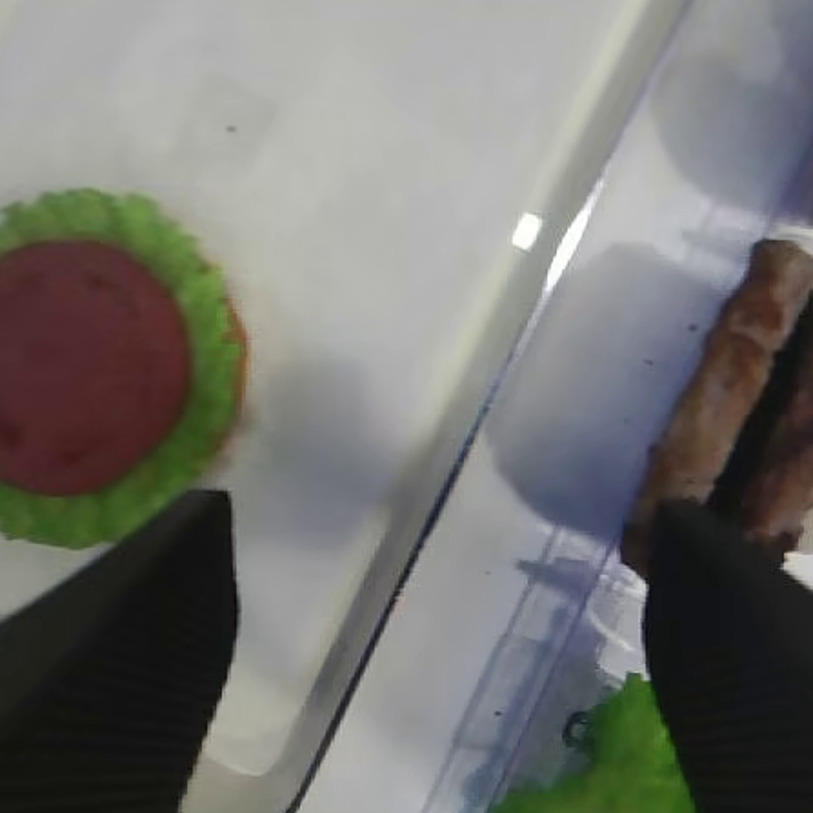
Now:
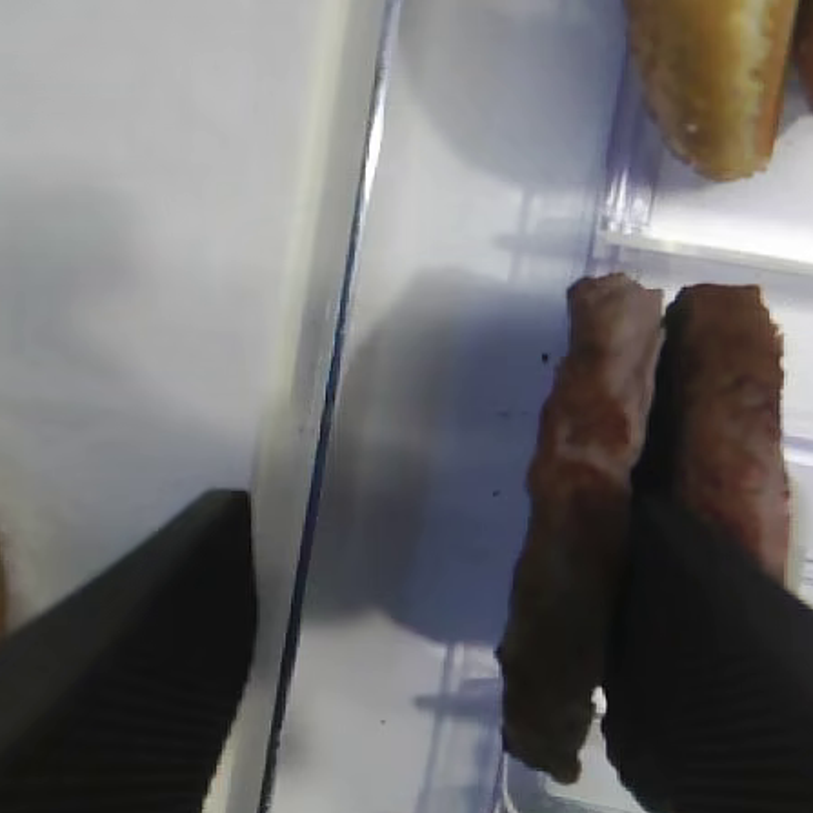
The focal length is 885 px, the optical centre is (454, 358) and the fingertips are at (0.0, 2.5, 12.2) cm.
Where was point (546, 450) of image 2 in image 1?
[724, 322]
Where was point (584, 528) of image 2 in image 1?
[738, 371]
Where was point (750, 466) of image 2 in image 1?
out of view
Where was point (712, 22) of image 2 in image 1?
out of view
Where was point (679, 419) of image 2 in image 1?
out of view
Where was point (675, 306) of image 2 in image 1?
out of view
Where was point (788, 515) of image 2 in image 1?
out of view
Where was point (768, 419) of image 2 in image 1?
out of view
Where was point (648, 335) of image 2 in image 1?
[806, 277]
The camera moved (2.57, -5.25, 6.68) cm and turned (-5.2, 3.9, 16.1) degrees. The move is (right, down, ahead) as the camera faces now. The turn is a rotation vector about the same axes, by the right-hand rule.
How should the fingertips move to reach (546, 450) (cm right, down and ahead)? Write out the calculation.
Match in image 1: (724, 322)
Lens distortion: small
Without the rotation = (724, 322) rotated by (5.2, -3.9, -16.1) degrees = (631, 178)
Shift in y = 178 - 450 = -272 px
Pixels from centre = 178 - 358 = -180 px
Depth = (focal length · move down - pixels from centre · move ahead) / shift = (885 · (-5.25) - (-180) · 6.68) / (-272) = (-4646.25 - (-1202.4)) / (-272) = -3443.85 / (-272) = 12.7 cm
Right of the camera = (x - centre x) · depth / focal length = (546 - 454) · 12.7 / 885 = 1.3 cm
Down from the camera = (y - centre y) · depth / focal length = (450 - 358) · 12.7 / 885 = 1.3 cm
Offset = (right, down, depth) - fingertips = (1.3, 1.3, 12.7) - (0.0, 2.5, 12.2) = (1.3, -1.2, 0.5) cm
Between the fingers? maybe
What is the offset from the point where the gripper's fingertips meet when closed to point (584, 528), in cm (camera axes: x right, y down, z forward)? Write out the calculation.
Match in image 1: (738, 371)
Lens distortion: small
Without the rotation = (738, 371) rotated by (5.2, -3.9, -16.1) degrees = (657, 222)
Shift in y = 222 - 528 = -306 px
Pixels from centre = 222 - 358 = -136 px
Depth = (focal length · move down - pixels from centre · move ahead) / shift = (885 · (-5.25) - (-136) · 6.68) / (-306) = (-4646.25 - (-908.48)) / (-306) = -3737.77 / (-306) = 12.2 cm
Right of the camera = (x - centre x) · depth / focal length = (584 - 454) · 12.2 / 885 = 1.8 cm
Down from the camera = (y - centre y) · depth / focal length = (528 - 358) · 12.2 / 885 = 2.3 cm
Offset = (right, down, depth) - fingertips = (1.8, 2.3, 12.2) - (0.0, 2.5, 12.2) = (1.8, -0.2, 0.0) cm
Between the fingers? yes
